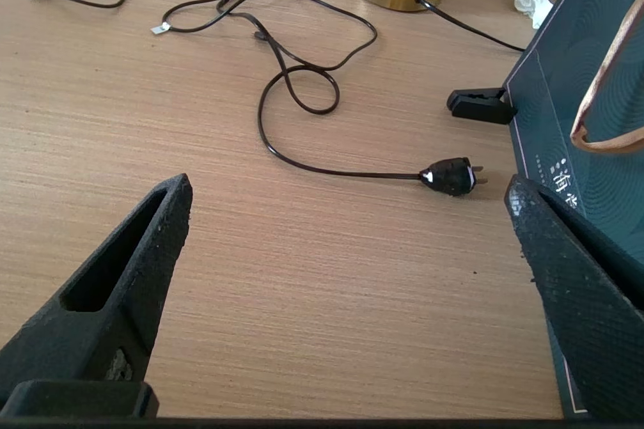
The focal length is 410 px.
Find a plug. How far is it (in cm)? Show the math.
Location: (450, 178)
Edge pixels: (448, 159), (457, 195)
Size in the image = √((457 - 448)² + (195 - 159)²) = 37 px
Real size ≈ 3.4 cm
Depth = focal length × real size / size in the image = 410 × 3.4 / 37 = 37.7 cm
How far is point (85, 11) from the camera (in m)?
0.439
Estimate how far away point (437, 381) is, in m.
0.281
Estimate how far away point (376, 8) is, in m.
0.508
